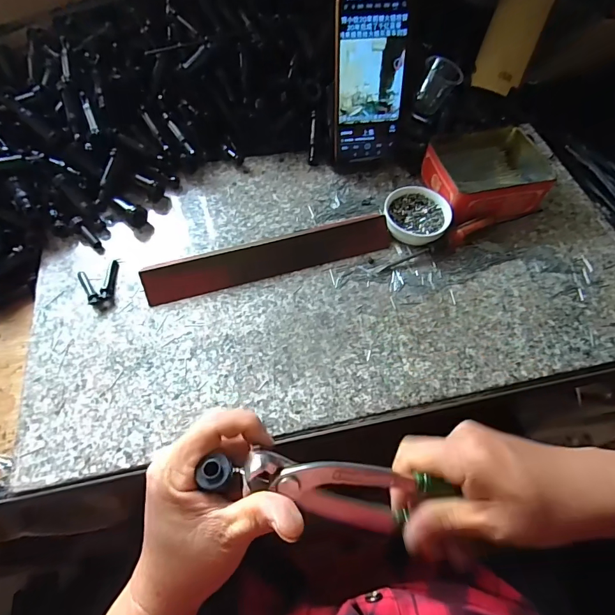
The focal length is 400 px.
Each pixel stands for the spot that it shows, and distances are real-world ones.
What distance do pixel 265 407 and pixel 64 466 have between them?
16.5cm

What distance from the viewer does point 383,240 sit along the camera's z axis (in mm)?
447

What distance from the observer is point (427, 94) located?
0.504 m

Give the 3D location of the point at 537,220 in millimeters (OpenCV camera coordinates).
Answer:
(273, -103, 476)

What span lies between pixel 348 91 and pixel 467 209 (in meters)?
0.186

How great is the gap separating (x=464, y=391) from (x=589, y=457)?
0.125 m

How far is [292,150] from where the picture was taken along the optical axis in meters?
0.527

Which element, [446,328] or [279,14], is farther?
[279,14]

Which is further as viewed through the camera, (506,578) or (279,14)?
(279,14)

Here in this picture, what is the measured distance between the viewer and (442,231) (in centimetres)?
43.0

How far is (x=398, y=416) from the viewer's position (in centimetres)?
35.6

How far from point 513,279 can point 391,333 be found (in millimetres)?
156

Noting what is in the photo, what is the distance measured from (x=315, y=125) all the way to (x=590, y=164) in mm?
381

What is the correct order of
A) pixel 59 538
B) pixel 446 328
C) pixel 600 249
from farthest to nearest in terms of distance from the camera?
1. pixel 59 538
2. pixel 600 249
3. pixel 446 328

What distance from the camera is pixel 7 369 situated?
1.293 ft

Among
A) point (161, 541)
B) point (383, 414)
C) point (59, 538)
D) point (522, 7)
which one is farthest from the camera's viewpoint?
point (59, 538)

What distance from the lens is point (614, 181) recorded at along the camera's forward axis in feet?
1.707

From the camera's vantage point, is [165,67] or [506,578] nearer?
[506,578]

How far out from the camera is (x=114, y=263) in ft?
1.400

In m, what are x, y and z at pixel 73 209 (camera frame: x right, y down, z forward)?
(-0.254, -0.106, 0.435)

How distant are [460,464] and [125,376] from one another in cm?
28.6

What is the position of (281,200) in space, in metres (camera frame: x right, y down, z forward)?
(-0.031, -0.129, 0.482)

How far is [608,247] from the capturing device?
0.460 meters
